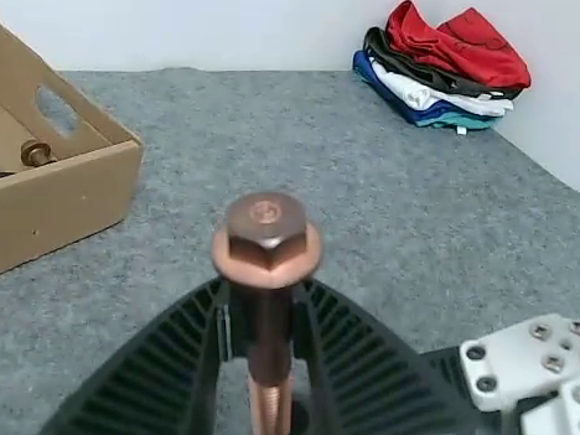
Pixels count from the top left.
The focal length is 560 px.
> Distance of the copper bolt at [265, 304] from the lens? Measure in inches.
About 4.6 inches.
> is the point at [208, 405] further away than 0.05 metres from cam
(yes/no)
yes
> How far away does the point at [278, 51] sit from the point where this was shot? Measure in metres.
Its depth is about 0.653 metres.
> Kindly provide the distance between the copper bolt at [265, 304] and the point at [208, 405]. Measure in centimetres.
That's roughly 2.4 centimetres.
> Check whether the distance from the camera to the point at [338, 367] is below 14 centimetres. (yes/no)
yes
